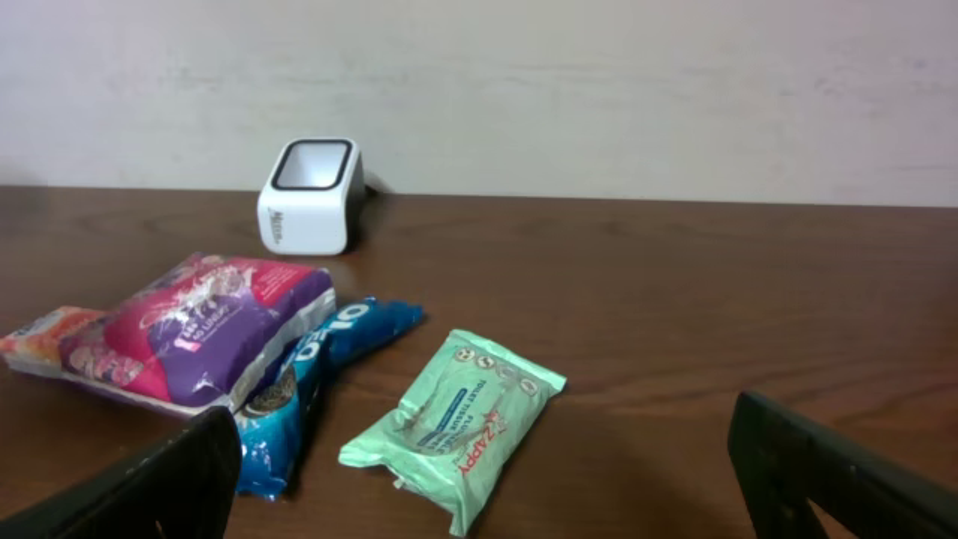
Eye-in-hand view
The lateral shift required before the jaws line up with the green pack at <443, 440> is 17 millimeters left.
Only counting the approach direction, the green pack at <443, 440> is forward of the fingertip plane by 124 millimeters.
